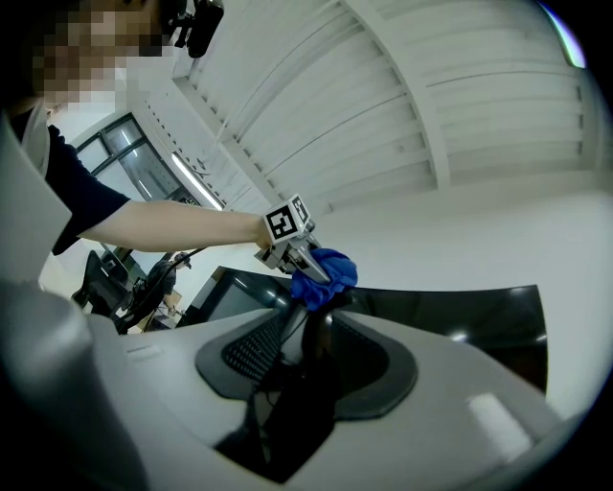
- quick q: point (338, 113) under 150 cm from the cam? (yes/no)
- Yes
